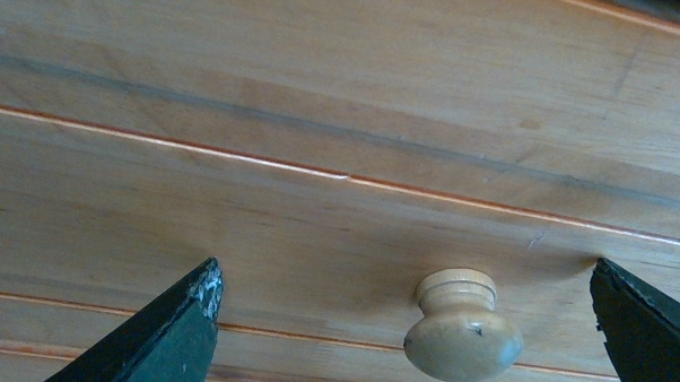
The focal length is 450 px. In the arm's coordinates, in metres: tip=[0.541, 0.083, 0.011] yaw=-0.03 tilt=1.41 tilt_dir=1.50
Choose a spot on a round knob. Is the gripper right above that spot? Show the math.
Round knob: at (461, 329)
Going straight down, the gripper lands at: (397, 268)
Error right in the image ≈ 0.012 m
Error up in the image ≈ -0.015 m
Image right, in the arm's axes = (cos(yaw), sin(yaw)) = (cos(-0.03), sin(-0.03)) = (1.000, -0.030)
Image up, in the arm's axes = (-sin(yaw), cos(yaw)) = (0.030, 1.000)
Move = error right × image right + error up × image up = 0.012 × (1.000, -0.030) + (-0.015) × (0.030, 1.000) = (0.012, -0.015) m
Target = tip + move = (0.541, 0.083) + (0.012, -0.015) = (0.553, 0.068) m
Distance to move = √(0.012² + (-0.015)²) = 0.019 m
Lined up (within 0.02 m)? 0.019 < 0.02, so yes
